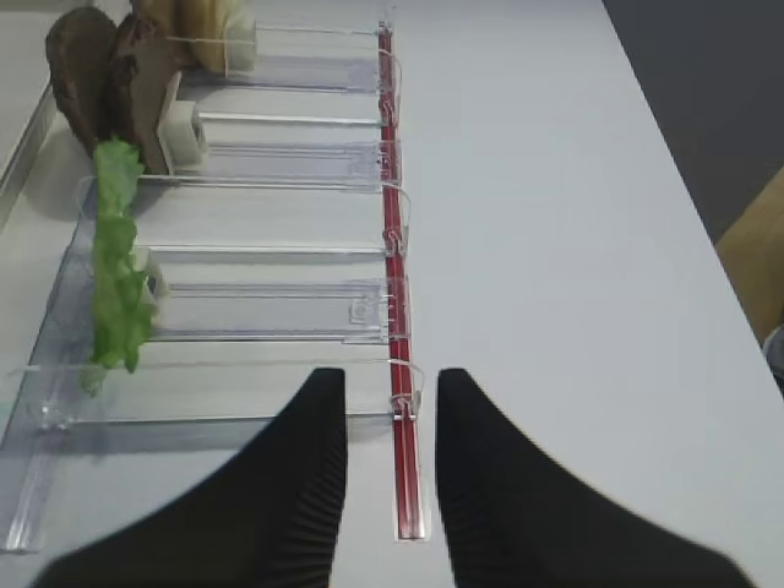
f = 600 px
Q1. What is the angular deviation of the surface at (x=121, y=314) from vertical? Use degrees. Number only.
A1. 21

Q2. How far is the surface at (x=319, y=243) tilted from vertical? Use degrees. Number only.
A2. 90

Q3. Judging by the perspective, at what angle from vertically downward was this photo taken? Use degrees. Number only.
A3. 34

